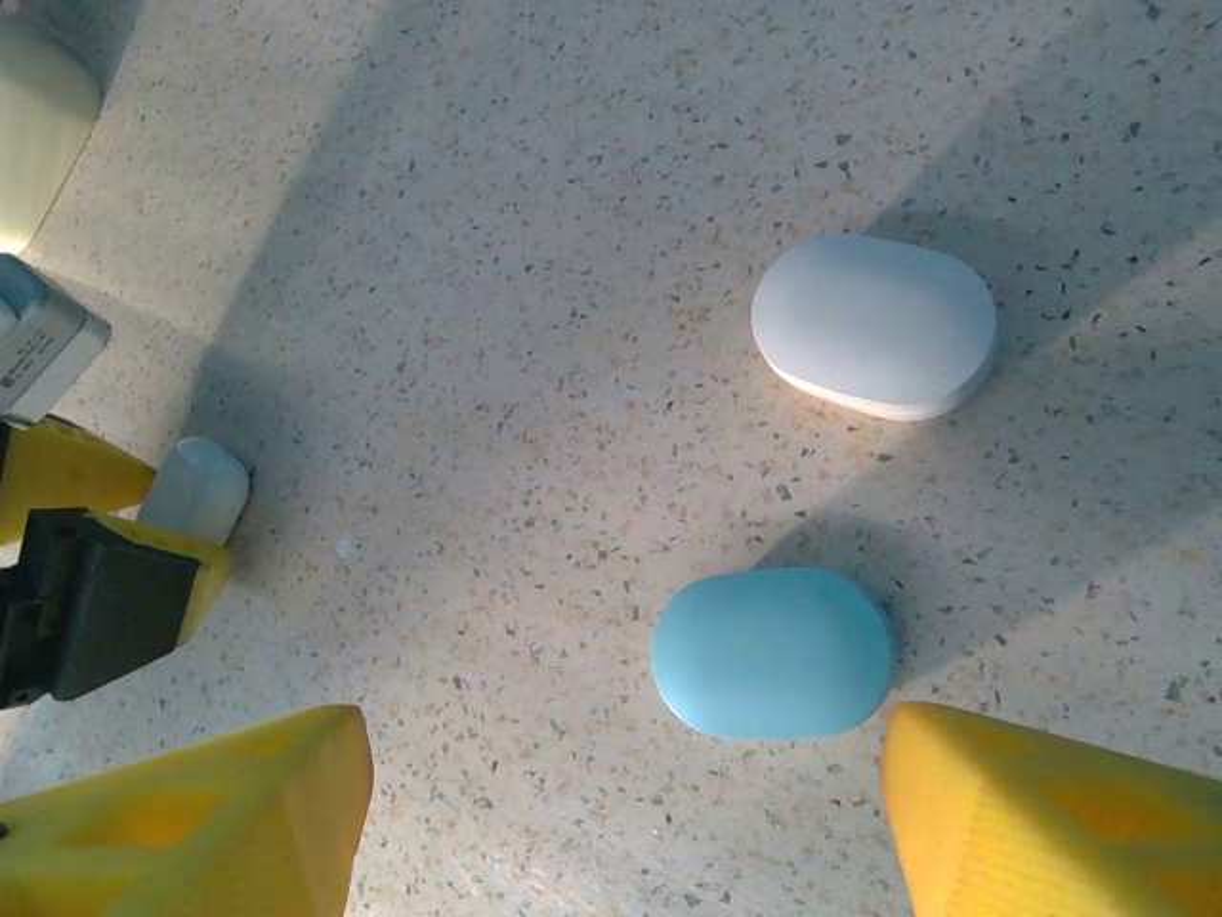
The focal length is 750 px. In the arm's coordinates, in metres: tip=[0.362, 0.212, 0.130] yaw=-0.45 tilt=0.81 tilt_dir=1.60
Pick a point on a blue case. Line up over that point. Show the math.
Blue case: at (774, 654)
Going straight down, the gripper lands at: (795, 697)
Gap right in the image ≈ -0.005 m
Gap up in the image ≈ 0.010 m
Image right, in the arm's axes = (cos(yaw), sin(yaw)) = (cos(-0.45), sin(-0.45)) = (0.900, -0.435)
Image up, in the arm's axes = (-sin(yaw), cos(yaw)) = (0.435, 0.900)
Move = gap right × image right + gap up × image up = -0.005 × (0.900, -0.435) + 0.010 × (0.435, 0.900) = (0.000, 0.011) m
Target = tip + move = (0.362, 0.212) + (0.000, 0.011) = (0.362, 0.223) m
Length of the move = √(0.000² + 0.011²) = 0.011 m
Lined up to begin with (within 0.02 m)? 0.011 < 0.02, so yes
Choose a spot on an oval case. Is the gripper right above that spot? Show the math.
Oval case: at (875, 325)
Going straight down, the gripper lands at: (795, 697)
Gap right in the image ≈ 0.025 m
Gap up in the image ≈ 0.086 m
Image right, in the arm's axes = (cos(yaw), sin(yaw)) = (cos(-0.45), sin(-0.45)) = (0.900, -0.435)
Image up, in the arm's axes = (-sin(yaw), cos(yaw)) = (0.435, 0.900)
Move = gap right × image right + gap up × image up = 0.025 × (0.900, -0.435) + 0.086 × (0.435, 0.900) = (0.060, 0.067) m
Target = tip + move = (0.362, 0.212) + (0.060, 0.067) = (0.422, 0.279) m
Length of the move = √(0.060² + 0.067²) = 0.090 m
Lined up (within 0.02 m)? 0.090 ≥ 0.02, so no
